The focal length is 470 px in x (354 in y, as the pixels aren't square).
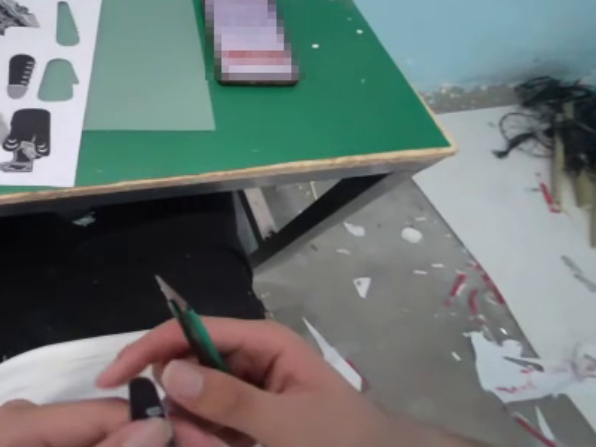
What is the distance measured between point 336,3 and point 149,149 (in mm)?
335

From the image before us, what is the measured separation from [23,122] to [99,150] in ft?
0.232

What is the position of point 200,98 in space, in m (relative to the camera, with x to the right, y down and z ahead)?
(-0.083, -0.146, 0.390)

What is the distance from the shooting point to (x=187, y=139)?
1.219ft

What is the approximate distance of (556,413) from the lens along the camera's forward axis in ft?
4.060

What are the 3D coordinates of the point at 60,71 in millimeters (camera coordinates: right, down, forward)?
(-205, -177, 357)

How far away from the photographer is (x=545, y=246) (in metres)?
1.435

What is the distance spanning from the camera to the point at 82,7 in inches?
15.59

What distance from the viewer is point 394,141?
437mm

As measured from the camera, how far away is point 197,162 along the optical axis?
14.35 inches

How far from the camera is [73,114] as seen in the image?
344 mm

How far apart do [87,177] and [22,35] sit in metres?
0.209

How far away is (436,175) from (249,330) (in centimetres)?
126.5

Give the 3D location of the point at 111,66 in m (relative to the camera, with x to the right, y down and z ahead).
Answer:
(-0.165, -0.187, 0.377)

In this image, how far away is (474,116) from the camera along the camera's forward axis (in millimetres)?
1566

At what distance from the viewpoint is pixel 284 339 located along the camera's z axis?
22.4 cm
